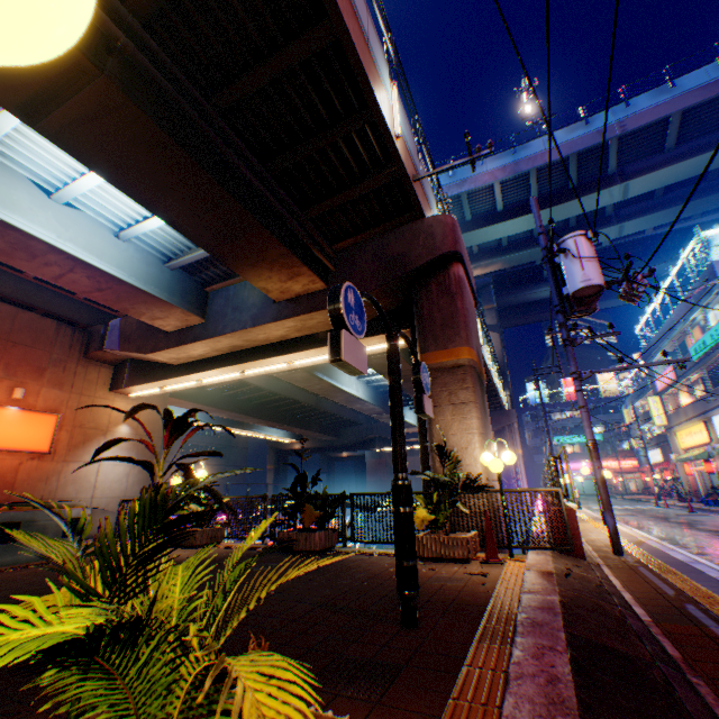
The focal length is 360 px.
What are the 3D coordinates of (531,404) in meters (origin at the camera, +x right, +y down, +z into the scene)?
(32.59, 8.60, 67.94)

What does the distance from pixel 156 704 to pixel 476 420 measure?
8944 mm

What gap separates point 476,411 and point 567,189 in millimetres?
28985

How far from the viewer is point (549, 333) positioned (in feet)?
33.0

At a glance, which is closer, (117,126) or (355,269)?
(117,126)

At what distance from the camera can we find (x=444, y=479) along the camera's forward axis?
23.9ft

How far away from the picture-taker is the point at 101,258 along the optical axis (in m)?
10.7

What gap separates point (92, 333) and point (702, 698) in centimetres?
2148

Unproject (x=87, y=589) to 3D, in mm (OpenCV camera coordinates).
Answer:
(-893, 753, 1178)

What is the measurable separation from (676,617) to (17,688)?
636 cm

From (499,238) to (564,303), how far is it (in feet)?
95.2

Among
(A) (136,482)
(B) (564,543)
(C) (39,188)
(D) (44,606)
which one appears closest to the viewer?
(D) (44,606)

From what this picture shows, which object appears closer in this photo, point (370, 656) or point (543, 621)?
point (370, 656)

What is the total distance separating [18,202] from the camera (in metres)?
9.02

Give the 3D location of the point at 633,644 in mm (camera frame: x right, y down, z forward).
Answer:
(2492, 2595, 3275)

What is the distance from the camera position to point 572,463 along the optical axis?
61.9 metres

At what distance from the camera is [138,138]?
22.4 feet

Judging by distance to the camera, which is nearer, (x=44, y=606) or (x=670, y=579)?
(x=44, y=606)

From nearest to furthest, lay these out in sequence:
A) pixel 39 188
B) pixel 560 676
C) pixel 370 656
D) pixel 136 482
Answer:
pixel 560 676 → pixel 370 656 → pixel 39 188 → pixel 136 482

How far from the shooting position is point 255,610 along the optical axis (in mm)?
4203

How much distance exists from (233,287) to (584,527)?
1583 cm

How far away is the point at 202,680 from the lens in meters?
1.20

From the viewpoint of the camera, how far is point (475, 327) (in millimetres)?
11953
